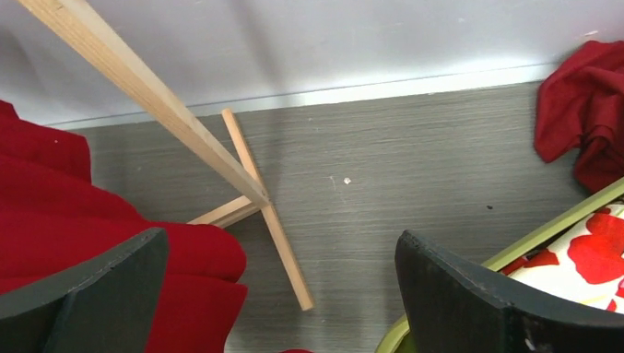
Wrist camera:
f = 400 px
[request] Which of pixel column 95, row 76 or pixel column 441, row 255 is the shorter distance from the camera? Tell me briefly.
[reply] Pixel column 441, row 255, by the look of it.
[request] i need the depth for pixel column 255, row 238
(Unit: centimeters) A rough figure will do. Tell me briefly.
[reply] That's 48cm.
[request] What's the distance from my viewpoint to pixel column 166, row 179? (Unit: centimeters) A rough figure will do. Tell me briefly.
[reply] That's 53cm.
